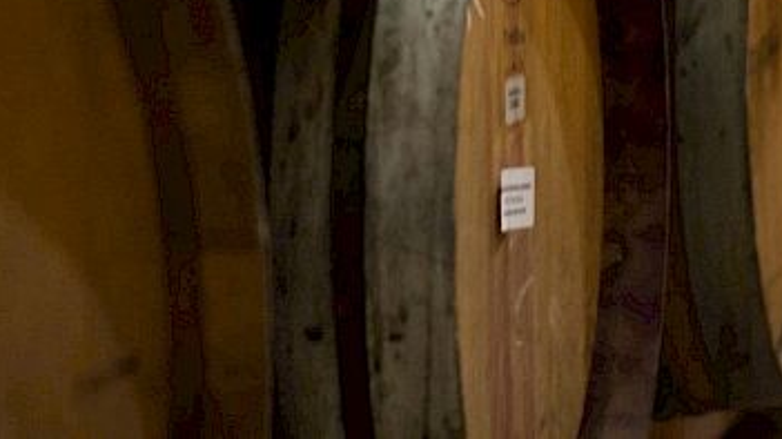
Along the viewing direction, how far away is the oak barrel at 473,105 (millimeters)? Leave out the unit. 2184
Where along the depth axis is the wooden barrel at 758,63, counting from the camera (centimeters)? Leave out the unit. 291.1
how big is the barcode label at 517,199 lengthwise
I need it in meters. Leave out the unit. 0.051
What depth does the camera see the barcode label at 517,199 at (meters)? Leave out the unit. 2.278
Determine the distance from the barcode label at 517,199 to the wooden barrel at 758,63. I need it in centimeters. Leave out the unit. 67.7
